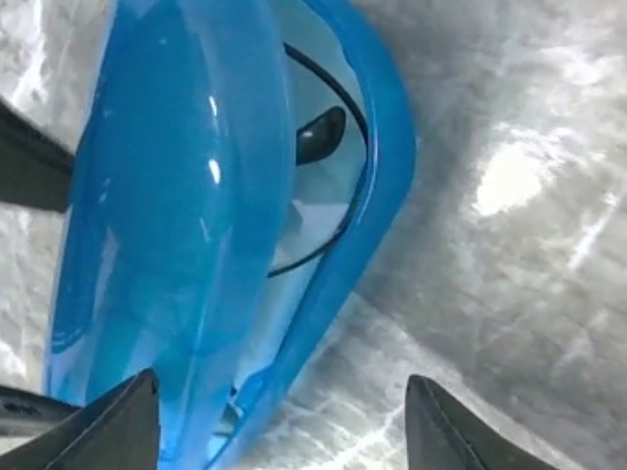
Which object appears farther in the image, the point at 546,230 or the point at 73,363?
the point at 73,363

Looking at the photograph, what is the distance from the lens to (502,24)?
0.131 meters

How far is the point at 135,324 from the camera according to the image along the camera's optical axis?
14.8cm

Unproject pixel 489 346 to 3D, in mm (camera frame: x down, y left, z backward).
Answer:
(23, -36, -149)

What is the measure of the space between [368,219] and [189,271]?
3.6cm

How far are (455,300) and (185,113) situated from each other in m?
0.067

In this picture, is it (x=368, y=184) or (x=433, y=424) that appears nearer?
(x=433, y=424)

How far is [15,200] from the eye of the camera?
0.637 feet

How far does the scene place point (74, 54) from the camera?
0.217 m

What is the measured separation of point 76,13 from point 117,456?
0.143m

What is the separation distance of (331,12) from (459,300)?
0.062m

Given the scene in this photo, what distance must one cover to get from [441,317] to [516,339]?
1.7 centimetres

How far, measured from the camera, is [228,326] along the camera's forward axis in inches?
5.40

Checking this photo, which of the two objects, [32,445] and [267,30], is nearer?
[32,445]

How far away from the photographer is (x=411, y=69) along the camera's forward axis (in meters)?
0.145

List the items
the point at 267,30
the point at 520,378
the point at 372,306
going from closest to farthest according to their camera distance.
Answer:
the point at 267,30 < the point at 520,378 < the point at 372,306

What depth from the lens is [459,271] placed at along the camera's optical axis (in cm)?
14.9

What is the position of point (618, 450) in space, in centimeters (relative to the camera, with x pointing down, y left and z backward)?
(4.1, -5.8, -13.6)

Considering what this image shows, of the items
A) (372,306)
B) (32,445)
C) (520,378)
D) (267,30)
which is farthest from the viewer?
(372,306)

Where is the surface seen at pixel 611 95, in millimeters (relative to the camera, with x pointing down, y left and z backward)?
(-23, -49, -122)

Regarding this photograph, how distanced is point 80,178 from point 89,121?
0.50 inches

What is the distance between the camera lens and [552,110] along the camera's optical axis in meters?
0.129

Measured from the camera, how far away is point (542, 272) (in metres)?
0.137
